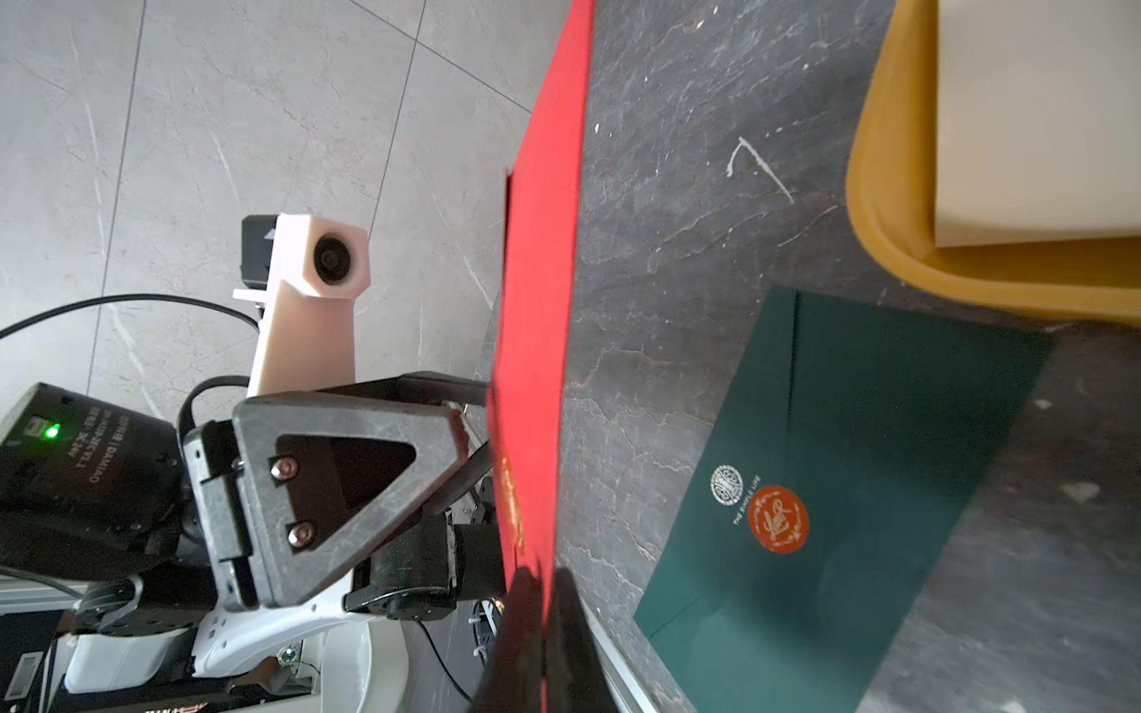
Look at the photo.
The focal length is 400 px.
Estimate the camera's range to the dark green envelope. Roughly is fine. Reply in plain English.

The camera is 182 millimeters from the dark green envelope.

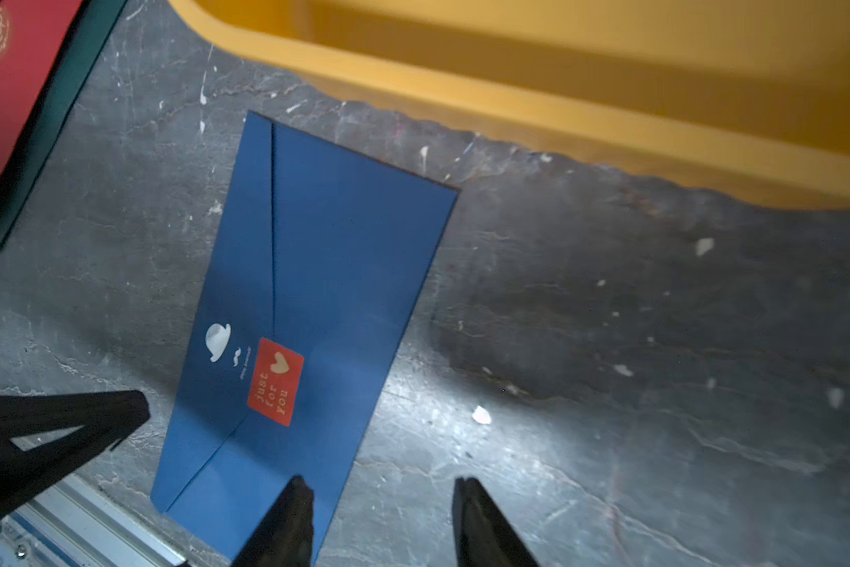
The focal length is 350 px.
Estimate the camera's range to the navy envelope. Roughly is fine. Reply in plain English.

The camera is 160 millimeters from the navy envelope.

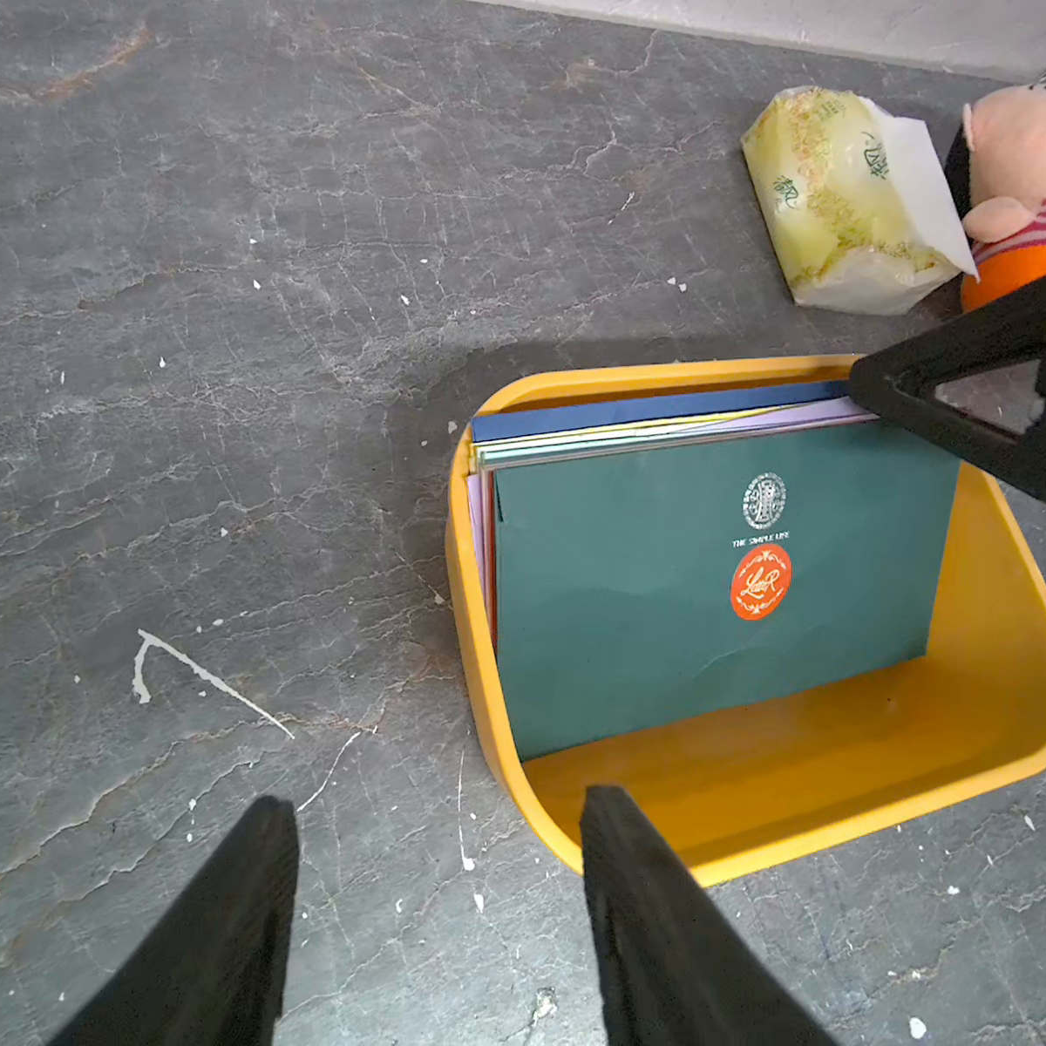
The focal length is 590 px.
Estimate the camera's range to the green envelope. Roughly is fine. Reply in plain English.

The camera is 218 millimeters from the green envelope.

